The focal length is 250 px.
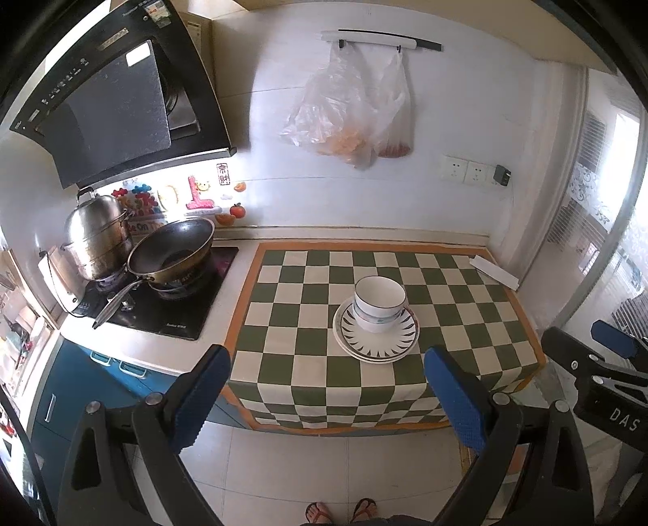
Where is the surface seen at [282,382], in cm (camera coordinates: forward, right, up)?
(49.8, -9.3, -23.5)

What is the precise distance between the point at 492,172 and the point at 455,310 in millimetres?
515

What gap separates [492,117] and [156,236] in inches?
47.26

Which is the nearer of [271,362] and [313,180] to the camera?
[271,362]

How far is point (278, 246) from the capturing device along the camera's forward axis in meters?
0.868

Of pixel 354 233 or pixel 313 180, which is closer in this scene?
pixel 313 180

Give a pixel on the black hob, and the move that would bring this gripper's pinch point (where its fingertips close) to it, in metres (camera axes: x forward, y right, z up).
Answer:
(170,314), offset (0.490, -0.457, -0.082)

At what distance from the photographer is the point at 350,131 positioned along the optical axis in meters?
0.533

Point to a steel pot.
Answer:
(97, 238)

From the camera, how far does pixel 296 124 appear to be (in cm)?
53.0

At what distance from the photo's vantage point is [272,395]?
0.505 m

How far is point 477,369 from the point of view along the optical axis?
49.5 centimetres

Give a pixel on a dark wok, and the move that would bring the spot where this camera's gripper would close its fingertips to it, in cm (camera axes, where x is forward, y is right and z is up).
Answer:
[172, 249], offset (60.7, -52.8, 12.3)

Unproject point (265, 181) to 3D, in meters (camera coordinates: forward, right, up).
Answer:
(0.767, -0.201, 0.308)

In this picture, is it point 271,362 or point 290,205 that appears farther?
point 290,205

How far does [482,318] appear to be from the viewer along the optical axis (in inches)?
24.08

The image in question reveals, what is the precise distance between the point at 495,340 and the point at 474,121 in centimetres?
67.0

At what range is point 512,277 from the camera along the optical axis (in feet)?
2.314

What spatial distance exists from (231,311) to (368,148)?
0.582 meters

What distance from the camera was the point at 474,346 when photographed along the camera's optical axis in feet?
1.798
